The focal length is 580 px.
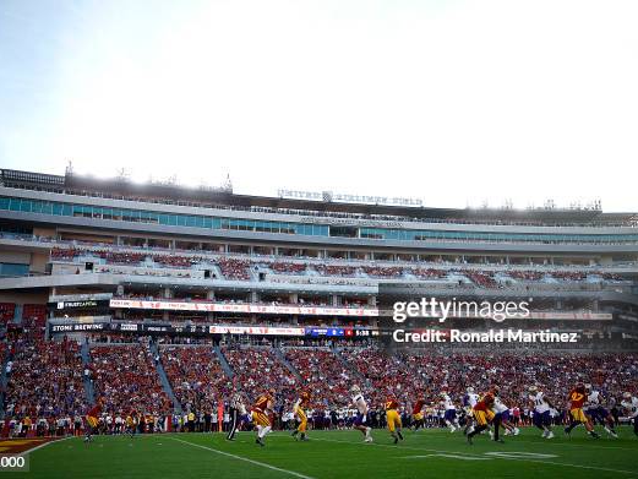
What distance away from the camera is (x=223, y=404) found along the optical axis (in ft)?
126

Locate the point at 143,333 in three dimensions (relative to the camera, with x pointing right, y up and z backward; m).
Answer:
(-15.71, -8.46, -52.23)

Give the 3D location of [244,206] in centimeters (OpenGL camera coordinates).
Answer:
(-954, 421, -7444)

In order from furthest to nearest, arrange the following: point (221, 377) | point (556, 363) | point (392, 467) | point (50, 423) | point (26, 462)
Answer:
point (556, 363) → point (221, 377) → point (50, 423) → point (26, 462) → point (392, 467)

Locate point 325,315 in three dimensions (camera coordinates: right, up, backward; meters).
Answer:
(0.65, -8.15, -62.67)

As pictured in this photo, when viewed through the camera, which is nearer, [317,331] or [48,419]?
[48,419]

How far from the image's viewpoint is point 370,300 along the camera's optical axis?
2619 inches

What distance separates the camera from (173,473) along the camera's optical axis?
41.8 feet

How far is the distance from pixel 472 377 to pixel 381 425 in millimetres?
16991

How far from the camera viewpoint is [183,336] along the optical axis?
54.5 metres

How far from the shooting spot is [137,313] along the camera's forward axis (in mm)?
56233

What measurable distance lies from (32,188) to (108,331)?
73.6 ft

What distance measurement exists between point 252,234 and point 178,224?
877 centimetres

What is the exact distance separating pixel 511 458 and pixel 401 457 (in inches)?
106

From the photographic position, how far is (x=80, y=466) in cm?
1491

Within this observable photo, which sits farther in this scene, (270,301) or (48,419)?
(270,301)

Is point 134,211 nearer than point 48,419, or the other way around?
point 48,419

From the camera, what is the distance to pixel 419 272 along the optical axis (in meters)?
72.1

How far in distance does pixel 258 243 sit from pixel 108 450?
51.5 meters

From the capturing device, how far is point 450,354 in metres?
57.1

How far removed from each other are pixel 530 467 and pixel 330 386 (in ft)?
116

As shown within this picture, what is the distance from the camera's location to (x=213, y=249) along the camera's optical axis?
7046cm

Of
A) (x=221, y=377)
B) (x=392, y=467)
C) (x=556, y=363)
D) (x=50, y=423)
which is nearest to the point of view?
(x=392, y=467)
